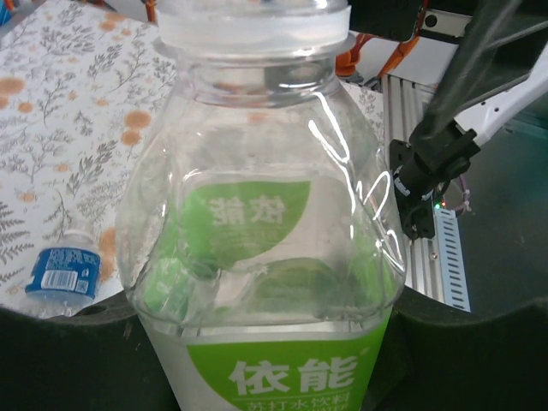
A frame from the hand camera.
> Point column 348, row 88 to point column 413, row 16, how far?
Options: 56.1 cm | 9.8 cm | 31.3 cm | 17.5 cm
56.1 cm
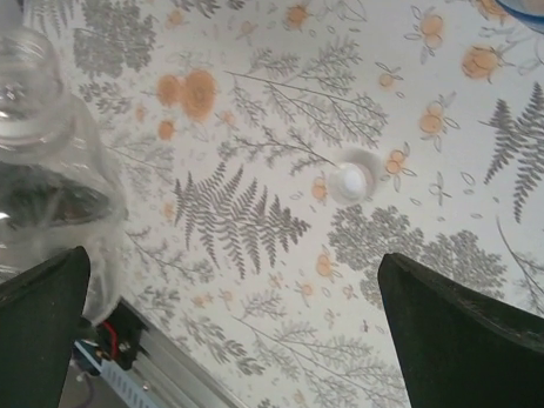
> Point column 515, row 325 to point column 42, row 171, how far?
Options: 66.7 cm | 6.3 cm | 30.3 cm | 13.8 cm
13.8 cm
